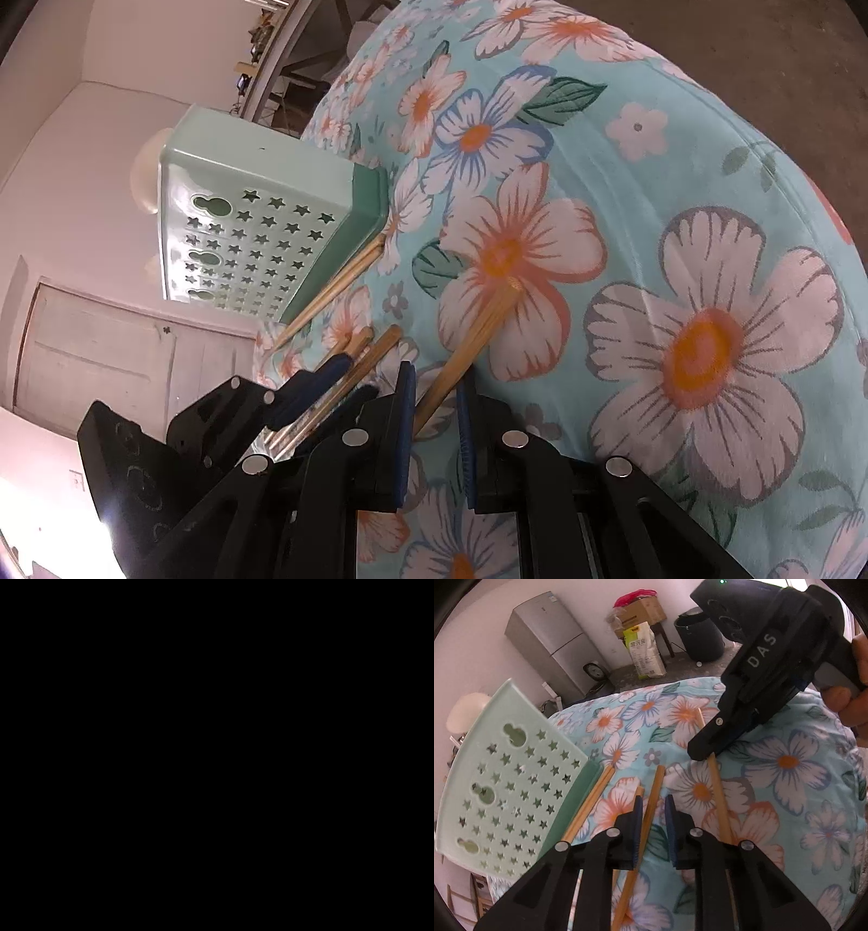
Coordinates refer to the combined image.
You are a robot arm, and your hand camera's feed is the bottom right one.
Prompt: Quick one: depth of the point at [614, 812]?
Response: 13.9 cm.

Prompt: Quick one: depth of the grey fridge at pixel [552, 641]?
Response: 126.6 cm.

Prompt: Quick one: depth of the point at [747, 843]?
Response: 6.5 cm.

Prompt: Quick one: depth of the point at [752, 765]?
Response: 10.9 cm.

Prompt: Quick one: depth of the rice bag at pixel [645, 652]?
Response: 118.1 cm.

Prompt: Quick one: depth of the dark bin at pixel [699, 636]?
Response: 96.9 cm.

